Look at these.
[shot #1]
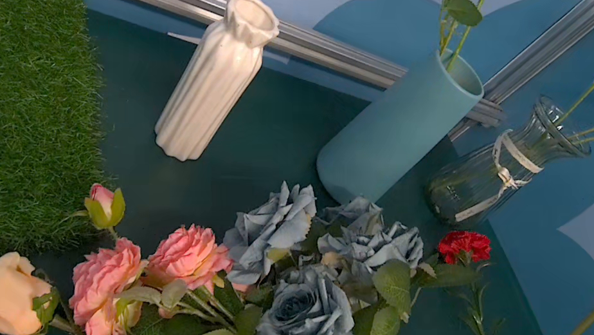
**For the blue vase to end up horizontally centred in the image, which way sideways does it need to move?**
left

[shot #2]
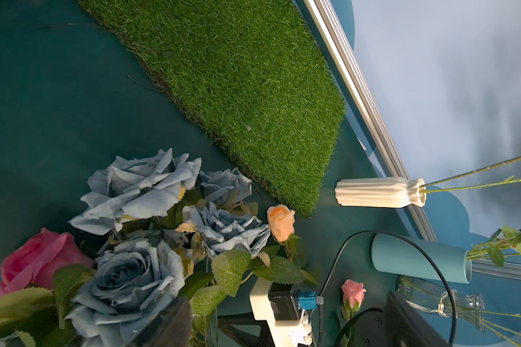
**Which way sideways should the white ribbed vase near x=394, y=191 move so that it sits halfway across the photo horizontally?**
left

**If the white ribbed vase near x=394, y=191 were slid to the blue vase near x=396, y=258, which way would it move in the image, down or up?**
down

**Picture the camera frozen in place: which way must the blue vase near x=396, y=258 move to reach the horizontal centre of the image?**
left

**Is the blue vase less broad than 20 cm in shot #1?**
yes

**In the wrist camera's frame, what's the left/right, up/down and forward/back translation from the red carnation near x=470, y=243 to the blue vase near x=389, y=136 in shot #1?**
13.3 cm to the left, 13.7 cm up, 9.7 cm back

